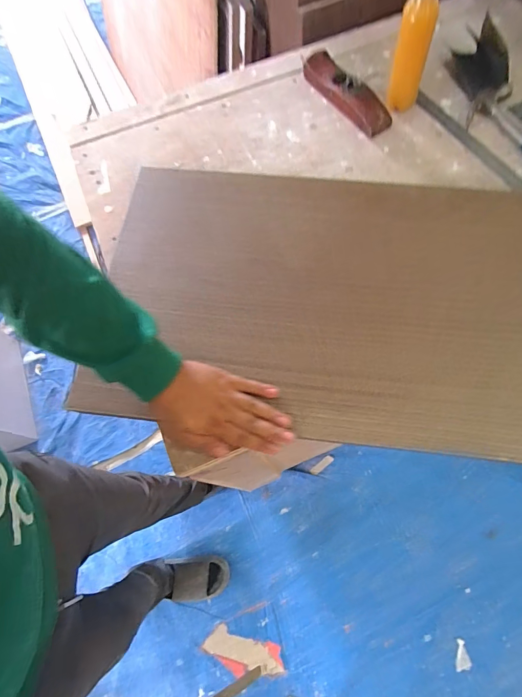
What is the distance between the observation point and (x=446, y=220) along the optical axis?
54.1cm

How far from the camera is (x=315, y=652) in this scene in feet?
3.068

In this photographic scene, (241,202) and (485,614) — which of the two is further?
(485,614)

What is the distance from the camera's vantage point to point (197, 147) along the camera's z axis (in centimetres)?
68.7

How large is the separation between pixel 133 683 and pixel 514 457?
3.939 ft

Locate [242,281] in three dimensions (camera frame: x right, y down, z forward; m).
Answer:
(-0.022, -0.089, 0.549)

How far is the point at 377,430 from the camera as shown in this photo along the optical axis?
1.428 feet

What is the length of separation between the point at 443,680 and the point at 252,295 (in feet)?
3.855

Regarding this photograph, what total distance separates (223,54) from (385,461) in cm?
121.8

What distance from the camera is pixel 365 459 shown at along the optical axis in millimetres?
1145

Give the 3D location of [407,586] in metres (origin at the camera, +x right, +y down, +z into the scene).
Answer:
(0.439, 0.715, 0.970)

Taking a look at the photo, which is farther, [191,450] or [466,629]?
[466,629]

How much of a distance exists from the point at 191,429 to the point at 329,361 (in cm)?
19.6

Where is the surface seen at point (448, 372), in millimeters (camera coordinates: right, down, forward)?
(250, 35, 462)

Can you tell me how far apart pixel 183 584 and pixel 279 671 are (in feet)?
1.202

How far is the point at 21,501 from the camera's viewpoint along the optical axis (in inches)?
13.58

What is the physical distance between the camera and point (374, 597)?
3.189 feet

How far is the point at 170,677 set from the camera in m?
0.959

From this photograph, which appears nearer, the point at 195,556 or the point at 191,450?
the point at 191,450

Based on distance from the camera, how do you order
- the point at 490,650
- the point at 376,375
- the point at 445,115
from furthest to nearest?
the point at 490,650 → the point at 445,115 → the point at 376,375

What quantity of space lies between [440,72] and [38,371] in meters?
1.455

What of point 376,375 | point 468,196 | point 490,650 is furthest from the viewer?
point 490,650

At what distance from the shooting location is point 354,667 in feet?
2.994
